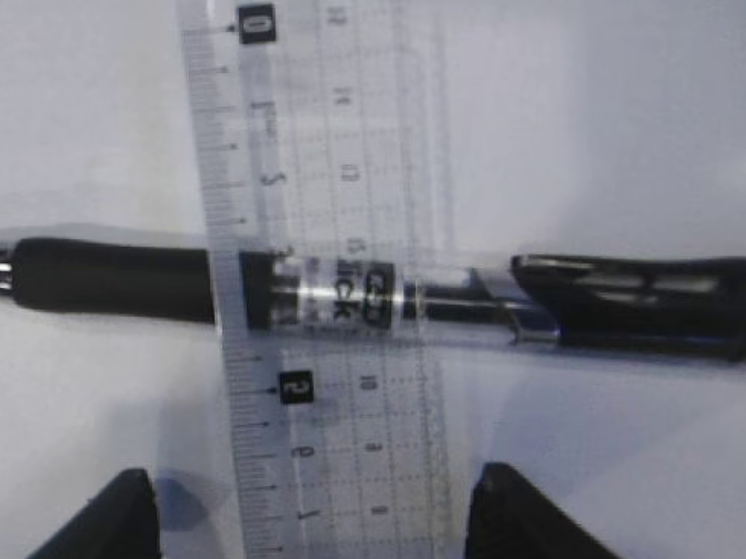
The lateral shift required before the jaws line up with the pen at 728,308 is 6.0 cm to the right.
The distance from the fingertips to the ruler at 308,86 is 6.2 cm.
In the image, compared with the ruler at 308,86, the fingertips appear lower.
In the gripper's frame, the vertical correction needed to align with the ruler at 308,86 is 6.1 cm up.
